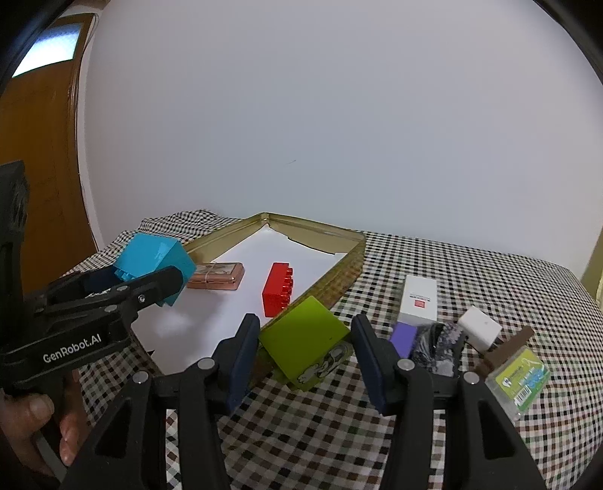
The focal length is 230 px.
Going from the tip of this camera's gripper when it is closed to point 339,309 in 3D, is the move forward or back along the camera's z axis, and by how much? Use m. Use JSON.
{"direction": "forward", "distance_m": 0.095}

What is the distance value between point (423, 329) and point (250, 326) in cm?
13.7

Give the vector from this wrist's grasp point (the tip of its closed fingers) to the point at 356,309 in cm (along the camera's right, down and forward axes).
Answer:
(5.0, 1.1, 9.3)

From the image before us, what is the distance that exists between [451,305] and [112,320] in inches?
11.30

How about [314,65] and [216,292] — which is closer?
[216,292]

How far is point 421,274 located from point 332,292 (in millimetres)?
139

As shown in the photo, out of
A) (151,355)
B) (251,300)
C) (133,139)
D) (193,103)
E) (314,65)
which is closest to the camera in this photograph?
(151,355)

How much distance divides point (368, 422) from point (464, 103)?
47.4 centimetres

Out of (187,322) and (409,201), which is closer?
(187,322)

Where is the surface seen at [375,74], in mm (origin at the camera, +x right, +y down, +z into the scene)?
(120, -315, 283)

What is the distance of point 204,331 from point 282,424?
10.7 cm

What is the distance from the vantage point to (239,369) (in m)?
0.072

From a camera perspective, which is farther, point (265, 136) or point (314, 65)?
point (265, 136)

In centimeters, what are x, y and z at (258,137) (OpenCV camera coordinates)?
(-8.5, -23.0, 38.2)

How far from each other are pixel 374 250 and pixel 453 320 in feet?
0.572

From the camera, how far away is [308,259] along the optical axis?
12.04 inches

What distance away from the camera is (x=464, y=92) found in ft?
0.823

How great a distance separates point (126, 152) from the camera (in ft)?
1.558

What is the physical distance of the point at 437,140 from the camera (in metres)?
0.313

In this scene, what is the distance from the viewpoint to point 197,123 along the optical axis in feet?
1.254

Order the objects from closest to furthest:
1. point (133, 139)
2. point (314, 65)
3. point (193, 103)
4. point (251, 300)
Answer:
point (251, 300) → point (314, 65) → point (193, 103) → point (133, 139)

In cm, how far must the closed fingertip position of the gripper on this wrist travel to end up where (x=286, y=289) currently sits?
8.7

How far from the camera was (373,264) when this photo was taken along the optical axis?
0.997 ft

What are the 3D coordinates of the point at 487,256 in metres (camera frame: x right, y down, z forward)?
(0.331, -0.009, 0.321)

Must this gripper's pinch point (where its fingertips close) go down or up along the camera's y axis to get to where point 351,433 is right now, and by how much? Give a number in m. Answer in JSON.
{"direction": "down", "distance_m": 0.068}

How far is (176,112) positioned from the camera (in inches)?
14.75

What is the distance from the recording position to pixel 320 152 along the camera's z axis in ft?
1.232
